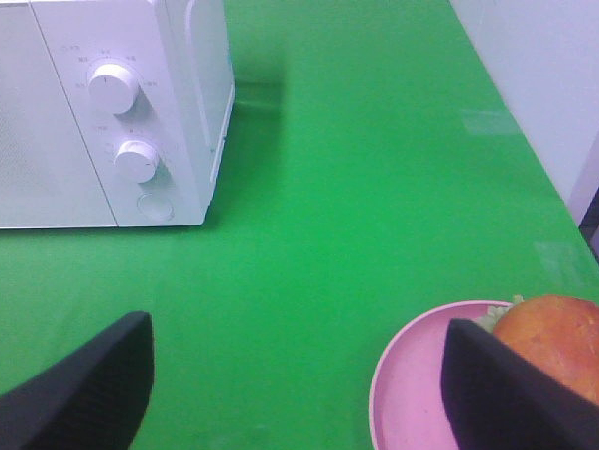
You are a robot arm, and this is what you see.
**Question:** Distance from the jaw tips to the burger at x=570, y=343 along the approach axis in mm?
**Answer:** 161

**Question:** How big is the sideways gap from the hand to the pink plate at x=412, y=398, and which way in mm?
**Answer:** right by 90

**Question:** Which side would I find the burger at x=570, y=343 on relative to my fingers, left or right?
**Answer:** right

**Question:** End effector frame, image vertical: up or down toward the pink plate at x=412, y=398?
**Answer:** down

